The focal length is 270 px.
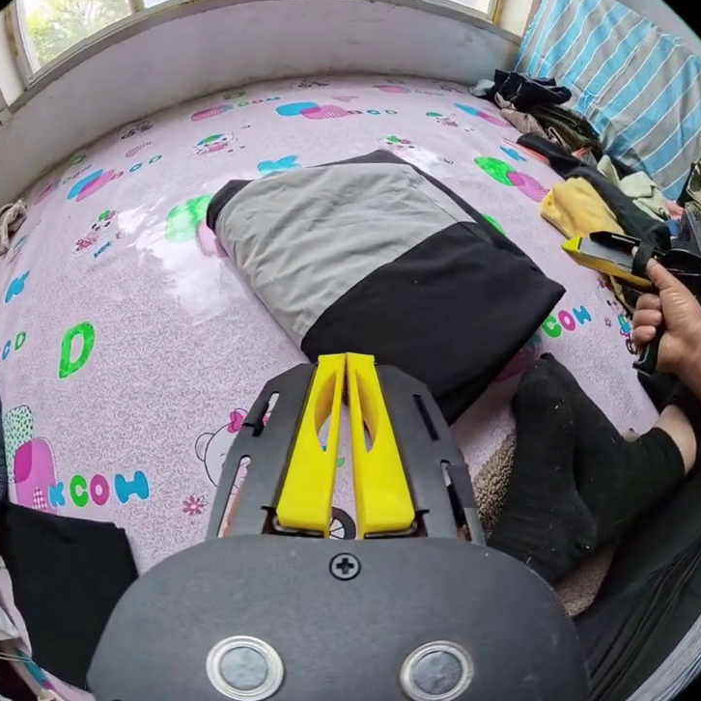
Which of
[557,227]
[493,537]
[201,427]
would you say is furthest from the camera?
[557,227]

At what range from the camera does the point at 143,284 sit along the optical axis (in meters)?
0.400

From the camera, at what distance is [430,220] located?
37.6 cm

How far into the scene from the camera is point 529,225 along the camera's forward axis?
0.541 m

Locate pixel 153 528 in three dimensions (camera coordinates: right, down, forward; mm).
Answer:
(-256, 230, 248)

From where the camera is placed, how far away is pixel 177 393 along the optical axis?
32.8 centimetres

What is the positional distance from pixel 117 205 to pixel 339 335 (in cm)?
74.8

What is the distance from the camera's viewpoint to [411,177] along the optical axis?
41.5cm

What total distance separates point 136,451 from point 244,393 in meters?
0.183

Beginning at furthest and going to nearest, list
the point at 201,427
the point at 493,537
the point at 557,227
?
the point at 557,227, the point at 201,427, the point at 493,537

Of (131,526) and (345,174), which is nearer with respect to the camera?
(131,526)

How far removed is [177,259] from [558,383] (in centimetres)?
62.1

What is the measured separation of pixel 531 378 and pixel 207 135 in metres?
1.081

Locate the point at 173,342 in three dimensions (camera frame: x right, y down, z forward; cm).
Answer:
(-26.7, -1.5, 35.9)

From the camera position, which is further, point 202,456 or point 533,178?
point 533,178

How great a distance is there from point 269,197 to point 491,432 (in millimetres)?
469

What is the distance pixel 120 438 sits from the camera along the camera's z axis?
0.948 ft

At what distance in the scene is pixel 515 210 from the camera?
0.560 m

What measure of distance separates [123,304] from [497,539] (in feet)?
2.168

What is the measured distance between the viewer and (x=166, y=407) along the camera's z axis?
318 millimetres

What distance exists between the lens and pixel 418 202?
0.393 metres

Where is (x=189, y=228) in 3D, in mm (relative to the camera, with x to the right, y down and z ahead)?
(-320, -250, 461)

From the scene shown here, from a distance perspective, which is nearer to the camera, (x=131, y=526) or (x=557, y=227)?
(x=131, y=526)
